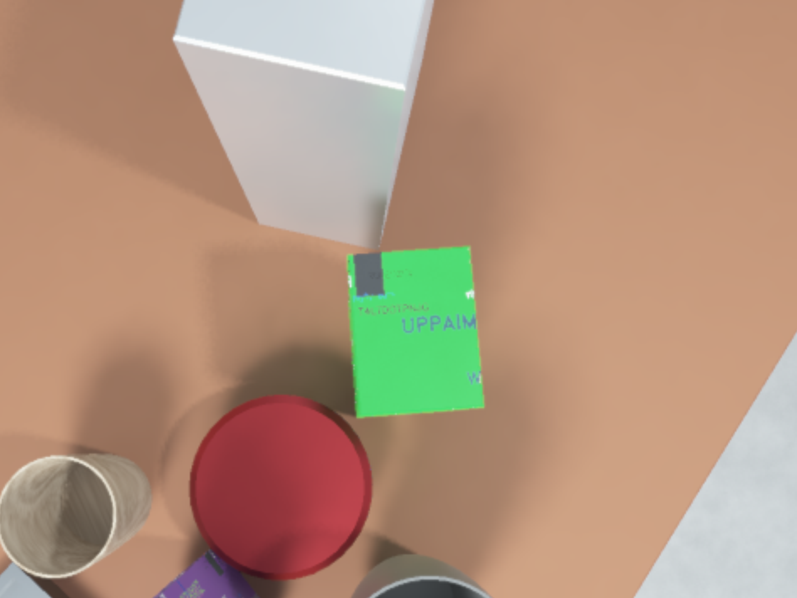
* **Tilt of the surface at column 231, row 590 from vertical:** 0 degrees
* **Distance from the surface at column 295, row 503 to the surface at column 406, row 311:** 12 cm
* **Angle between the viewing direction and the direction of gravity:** 11 degrees
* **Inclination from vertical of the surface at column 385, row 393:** 90 degrees
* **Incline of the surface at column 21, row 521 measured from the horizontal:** 89 degrees
